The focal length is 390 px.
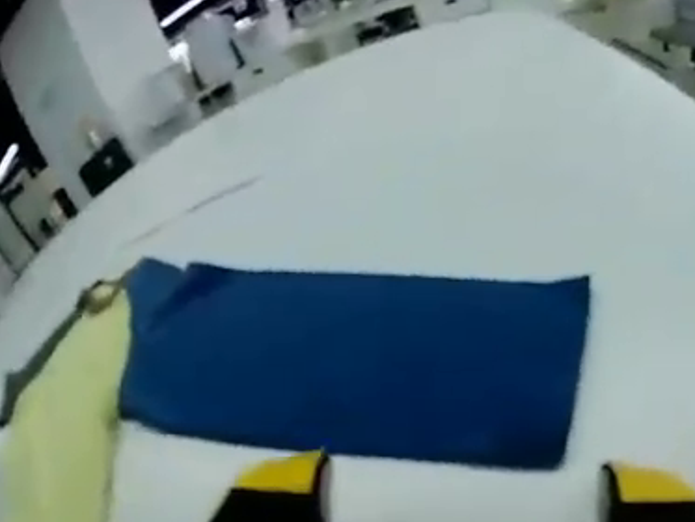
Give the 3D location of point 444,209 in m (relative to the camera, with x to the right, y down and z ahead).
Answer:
(0.063, -0.034, 0.249)

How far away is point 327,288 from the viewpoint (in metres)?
0.241

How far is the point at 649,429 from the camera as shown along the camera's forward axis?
90 mm

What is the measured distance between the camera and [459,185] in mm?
261

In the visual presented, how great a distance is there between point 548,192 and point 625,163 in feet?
0.204

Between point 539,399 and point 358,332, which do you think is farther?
point 358,332

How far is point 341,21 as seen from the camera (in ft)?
6.937

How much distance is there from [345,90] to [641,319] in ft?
1.851

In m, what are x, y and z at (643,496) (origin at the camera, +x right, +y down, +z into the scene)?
(0.064, 0.056, 0.059)

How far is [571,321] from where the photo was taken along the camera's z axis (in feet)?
0.472

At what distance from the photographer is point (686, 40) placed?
4.104 feet

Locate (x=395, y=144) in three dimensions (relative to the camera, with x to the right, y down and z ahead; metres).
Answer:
(0.042, -0.109, 0.355)

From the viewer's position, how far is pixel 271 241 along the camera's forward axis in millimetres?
320

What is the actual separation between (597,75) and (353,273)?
13.32 inches

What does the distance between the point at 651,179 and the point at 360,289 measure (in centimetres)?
19.2

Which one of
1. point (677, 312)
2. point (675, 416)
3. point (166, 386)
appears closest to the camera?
point (675, 416)

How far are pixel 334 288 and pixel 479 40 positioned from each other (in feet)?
1.830

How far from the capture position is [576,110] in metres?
0.277

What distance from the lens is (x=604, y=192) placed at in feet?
0.634

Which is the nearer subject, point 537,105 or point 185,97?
point 537,105

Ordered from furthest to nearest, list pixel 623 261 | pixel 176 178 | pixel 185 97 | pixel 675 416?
pixel 185 97 > pixel 176 178 > pixel 623 261 > pixel 675 416

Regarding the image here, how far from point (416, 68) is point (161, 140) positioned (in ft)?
8.581

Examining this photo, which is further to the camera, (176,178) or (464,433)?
(176,178)
